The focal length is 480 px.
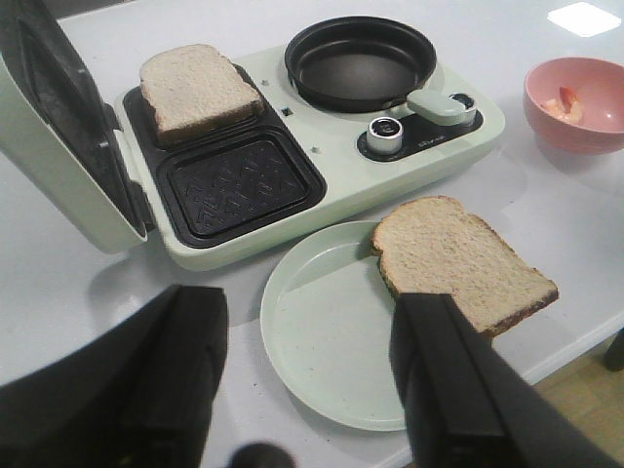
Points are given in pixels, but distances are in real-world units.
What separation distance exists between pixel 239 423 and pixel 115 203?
182 mm

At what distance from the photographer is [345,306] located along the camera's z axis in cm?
40.9

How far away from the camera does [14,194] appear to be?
0.512m

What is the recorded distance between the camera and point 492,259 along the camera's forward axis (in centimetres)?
40.1

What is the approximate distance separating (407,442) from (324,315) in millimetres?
114

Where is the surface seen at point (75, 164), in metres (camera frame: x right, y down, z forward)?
(-0.136, -0.028, 0.277)

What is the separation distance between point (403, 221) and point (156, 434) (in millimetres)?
373

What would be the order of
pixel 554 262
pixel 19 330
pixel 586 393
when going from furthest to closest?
pixel 586 393, pixel 554 262, pixel 19 330

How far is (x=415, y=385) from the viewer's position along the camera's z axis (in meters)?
0.095

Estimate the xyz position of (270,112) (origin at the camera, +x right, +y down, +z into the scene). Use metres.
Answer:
(-0.044, -0.103, 0.493)

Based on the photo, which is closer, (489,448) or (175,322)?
(489,448)

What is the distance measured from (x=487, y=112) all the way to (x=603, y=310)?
0.211m

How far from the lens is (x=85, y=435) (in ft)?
0.218

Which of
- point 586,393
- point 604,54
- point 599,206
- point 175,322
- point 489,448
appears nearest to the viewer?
point 489,448

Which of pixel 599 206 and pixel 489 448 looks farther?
pixel 599 206

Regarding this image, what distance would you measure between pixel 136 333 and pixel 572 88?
0.597 m

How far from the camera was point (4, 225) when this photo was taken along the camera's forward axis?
48.6cm

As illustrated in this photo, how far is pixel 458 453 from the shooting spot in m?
0.073

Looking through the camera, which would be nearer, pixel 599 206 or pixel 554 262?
pixel 554 262

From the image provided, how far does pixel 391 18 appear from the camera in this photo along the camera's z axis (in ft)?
2.409

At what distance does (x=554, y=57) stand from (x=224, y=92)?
0.455m

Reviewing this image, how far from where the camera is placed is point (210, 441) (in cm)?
34.7

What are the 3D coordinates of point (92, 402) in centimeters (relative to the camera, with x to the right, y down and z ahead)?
(-3.2, 2.7, 6.9)
